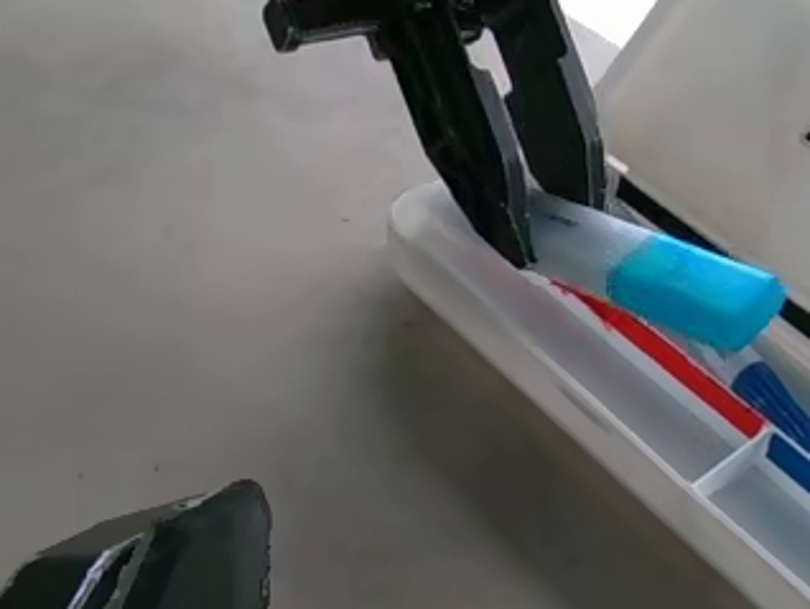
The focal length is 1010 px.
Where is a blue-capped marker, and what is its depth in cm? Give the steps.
Position in the image: (714, 299)
Opposite edges: (533, 234), (770, 320)
Size in pixels = √((770 - 533)² + (320 - 234)²) = 252 px
Real size ≈ 6.8 cm
Distance from the camera = focal length × real size / size in pixels = 1010 × 6.8 / 252 = 27.3 cm
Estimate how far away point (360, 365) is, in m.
0.300
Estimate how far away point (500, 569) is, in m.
0.263
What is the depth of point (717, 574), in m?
0.267
